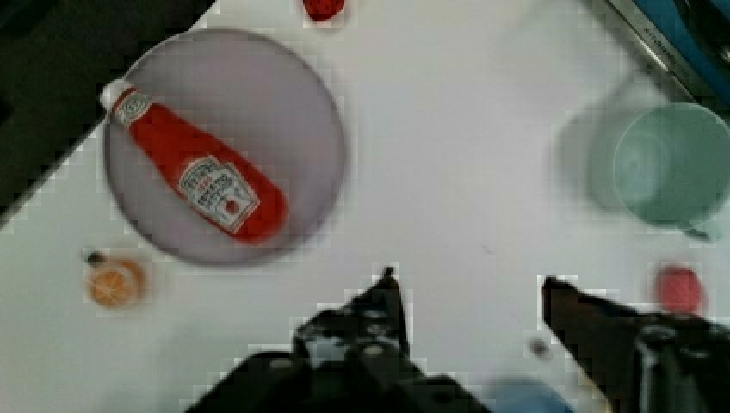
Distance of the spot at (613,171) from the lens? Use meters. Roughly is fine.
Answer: approximately 0.58 meters
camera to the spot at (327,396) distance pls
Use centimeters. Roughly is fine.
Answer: approximately 10 centimeters
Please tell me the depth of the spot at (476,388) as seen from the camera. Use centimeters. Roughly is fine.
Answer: approximately 58 centimeters
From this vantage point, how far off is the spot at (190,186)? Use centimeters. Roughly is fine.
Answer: approximately 52 centimeters
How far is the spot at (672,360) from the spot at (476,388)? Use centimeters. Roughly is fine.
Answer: approximately 50 centimeters
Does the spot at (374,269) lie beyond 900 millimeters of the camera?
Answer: no
